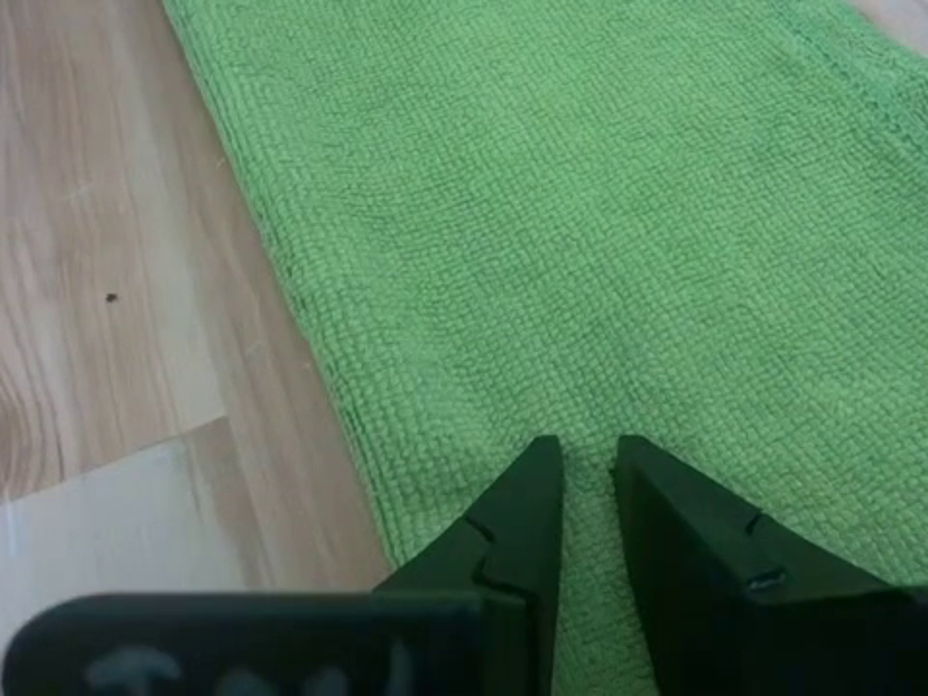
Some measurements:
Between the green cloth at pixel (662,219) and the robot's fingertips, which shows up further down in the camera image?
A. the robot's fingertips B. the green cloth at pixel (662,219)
A. the robot's fingertips
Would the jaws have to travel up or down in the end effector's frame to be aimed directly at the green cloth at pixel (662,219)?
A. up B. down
A. up
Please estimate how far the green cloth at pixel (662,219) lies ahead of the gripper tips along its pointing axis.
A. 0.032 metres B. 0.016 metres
A. 0.032 metres
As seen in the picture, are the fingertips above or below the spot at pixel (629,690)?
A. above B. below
A. above
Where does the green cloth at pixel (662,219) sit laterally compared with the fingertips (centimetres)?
Right 1.6 centimetres
